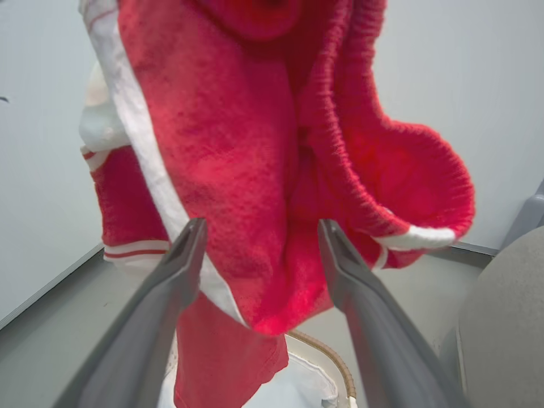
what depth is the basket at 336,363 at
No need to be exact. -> 41 cm
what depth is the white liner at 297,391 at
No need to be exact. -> 45 cm
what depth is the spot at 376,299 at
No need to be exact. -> 7 cm
